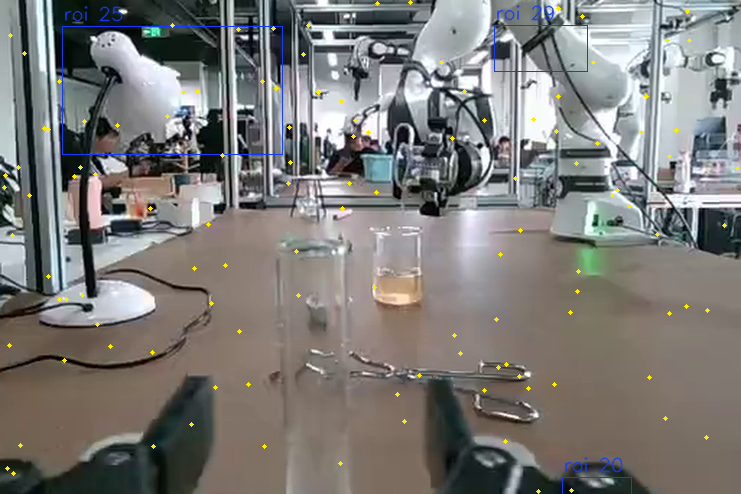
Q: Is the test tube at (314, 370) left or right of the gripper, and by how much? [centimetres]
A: left by 0.2
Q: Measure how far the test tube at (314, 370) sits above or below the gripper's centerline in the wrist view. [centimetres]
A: up by 0.9
